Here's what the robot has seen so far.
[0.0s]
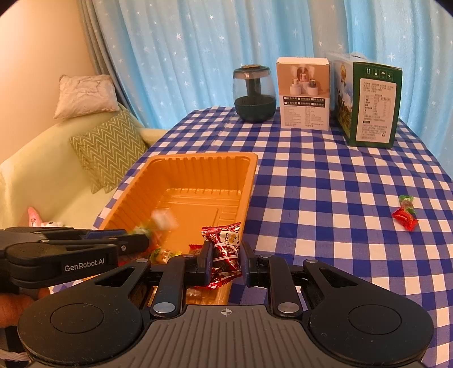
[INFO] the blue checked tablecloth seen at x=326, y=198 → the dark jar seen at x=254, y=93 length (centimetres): 38
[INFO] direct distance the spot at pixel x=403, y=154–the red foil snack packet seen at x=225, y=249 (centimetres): 51
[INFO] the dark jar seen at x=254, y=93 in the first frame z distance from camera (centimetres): 56
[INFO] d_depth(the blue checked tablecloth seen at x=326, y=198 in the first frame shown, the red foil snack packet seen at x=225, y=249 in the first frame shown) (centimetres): 19
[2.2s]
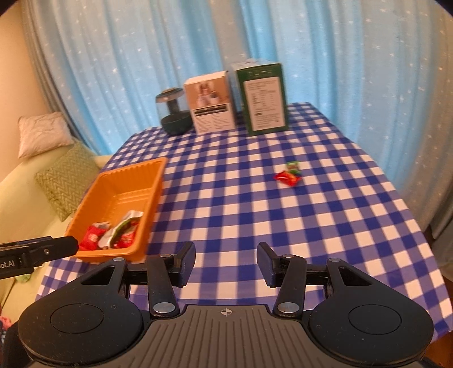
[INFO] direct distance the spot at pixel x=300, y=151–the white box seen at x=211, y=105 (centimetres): 32
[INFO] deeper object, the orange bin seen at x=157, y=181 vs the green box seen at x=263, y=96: green box
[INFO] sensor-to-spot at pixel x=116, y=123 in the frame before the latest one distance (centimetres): 109
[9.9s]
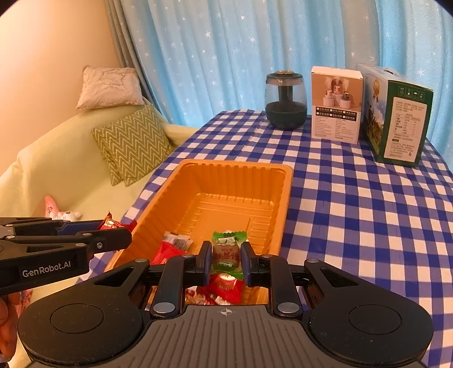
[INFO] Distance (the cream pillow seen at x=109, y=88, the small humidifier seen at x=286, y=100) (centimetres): 110
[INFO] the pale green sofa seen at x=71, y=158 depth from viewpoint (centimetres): 98
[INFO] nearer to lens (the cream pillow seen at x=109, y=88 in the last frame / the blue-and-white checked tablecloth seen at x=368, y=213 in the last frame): blue-and-white checked tablecloth
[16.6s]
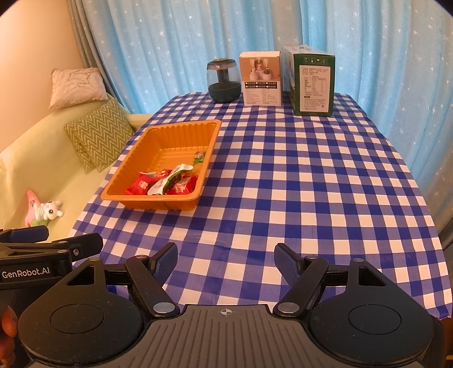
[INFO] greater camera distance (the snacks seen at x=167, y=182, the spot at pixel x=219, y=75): spot at pixel x=219, y=75
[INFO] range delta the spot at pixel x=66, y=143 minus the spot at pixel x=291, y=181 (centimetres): 64
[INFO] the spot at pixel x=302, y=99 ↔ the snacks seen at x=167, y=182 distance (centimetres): 46
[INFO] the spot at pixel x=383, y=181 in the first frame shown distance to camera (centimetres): 33
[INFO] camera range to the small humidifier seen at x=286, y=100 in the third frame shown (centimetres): 56
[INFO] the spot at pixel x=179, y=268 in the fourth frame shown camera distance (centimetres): 32
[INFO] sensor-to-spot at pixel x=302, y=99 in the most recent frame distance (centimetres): 57
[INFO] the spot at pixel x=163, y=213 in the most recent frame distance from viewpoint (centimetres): 41
